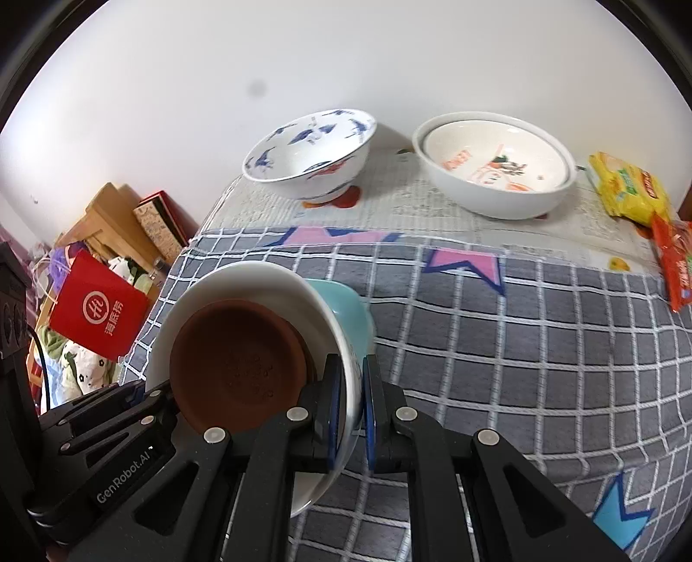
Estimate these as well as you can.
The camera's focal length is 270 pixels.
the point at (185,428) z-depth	112 mm
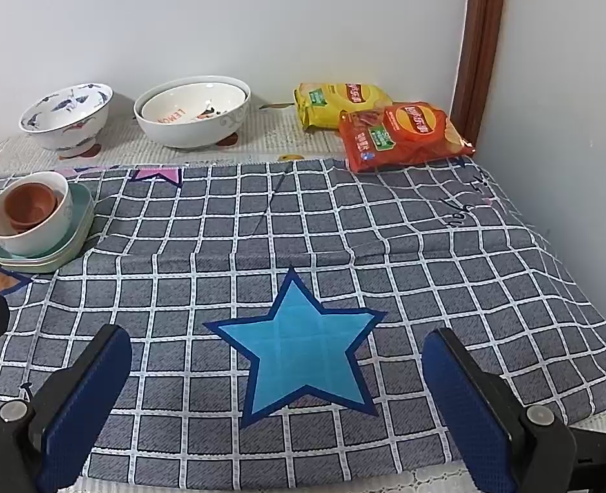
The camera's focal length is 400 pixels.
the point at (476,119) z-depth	753 mm
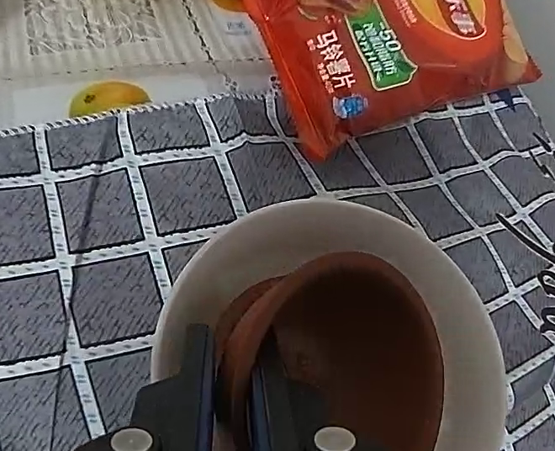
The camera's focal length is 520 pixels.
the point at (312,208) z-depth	179 mm
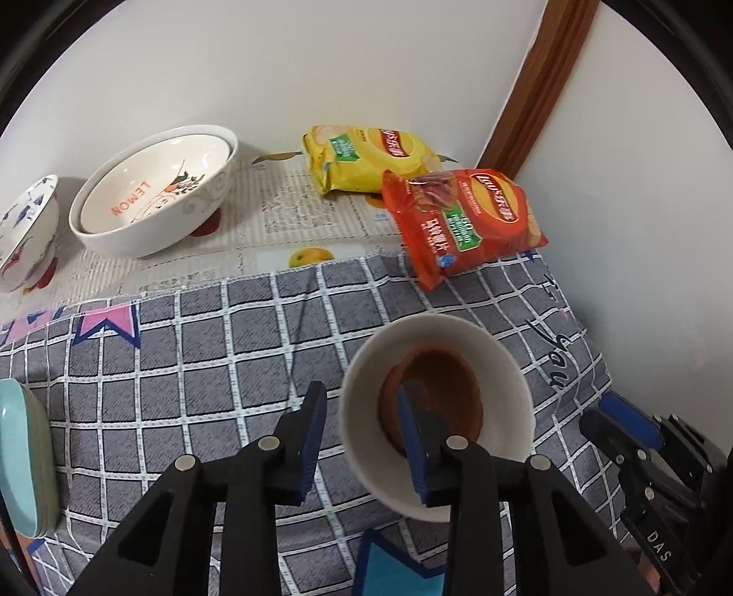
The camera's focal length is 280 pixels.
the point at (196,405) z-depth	167 mm
